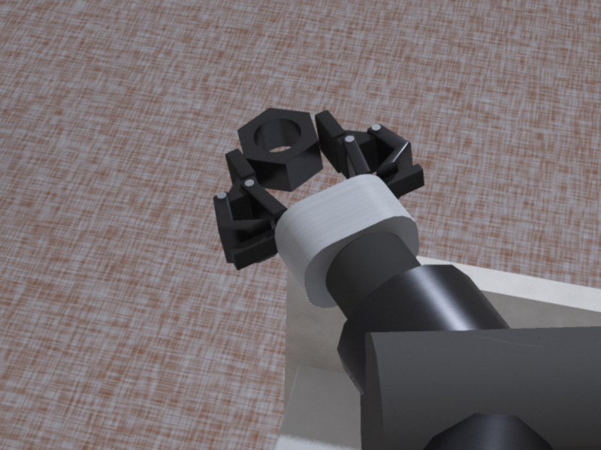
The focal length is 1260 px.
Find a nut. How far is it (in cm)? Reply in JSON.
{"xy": [278, 134], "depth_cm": 66.0}
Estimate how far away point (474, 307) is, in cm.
52.9
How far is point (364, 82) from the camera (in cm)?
215.5
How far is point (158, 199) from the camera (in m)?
1.950
